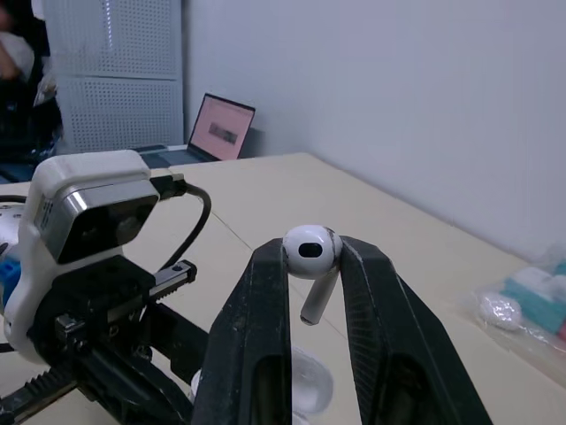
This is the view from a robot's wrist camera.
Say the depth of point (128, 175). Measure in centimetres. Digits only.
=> 14.8
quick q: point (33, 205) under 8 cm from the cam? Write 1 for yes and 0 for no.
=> 0
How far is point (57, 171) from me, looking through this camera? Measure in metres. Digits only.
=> 0.128
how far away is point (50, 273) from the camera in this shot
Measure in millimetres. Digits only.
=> 151
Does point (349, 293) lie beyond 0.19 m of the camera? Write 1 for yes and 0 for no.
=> 0
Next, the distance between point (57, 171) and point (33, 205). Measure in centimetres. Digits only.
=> 2.1
